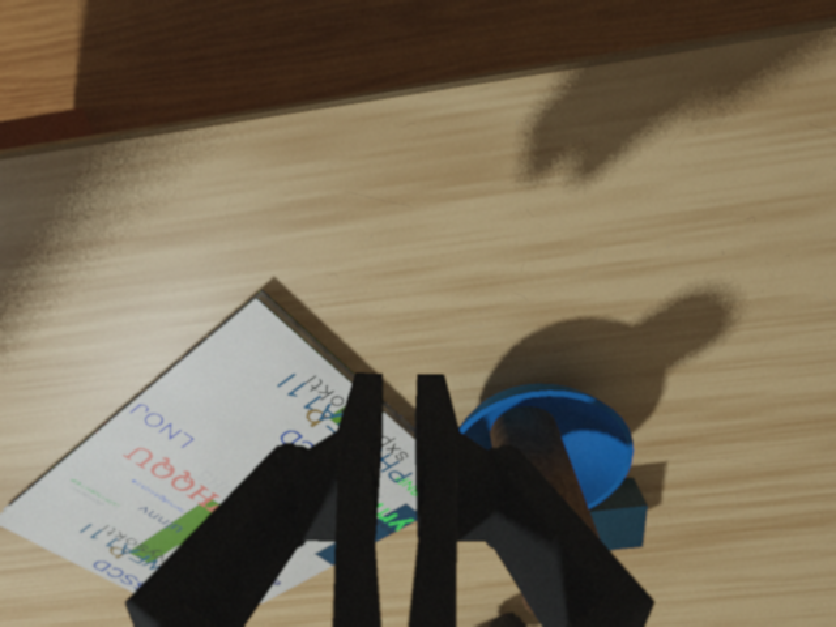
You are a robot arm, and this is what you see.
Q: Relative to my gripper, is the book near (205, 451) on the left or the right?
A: Left.
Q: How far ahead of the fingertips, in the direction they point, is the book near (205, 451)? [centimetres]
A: Around 7.7 centimeters.
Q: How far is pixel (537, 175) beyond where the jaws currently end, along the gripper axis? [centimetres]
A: Around 7.4 centimeters.
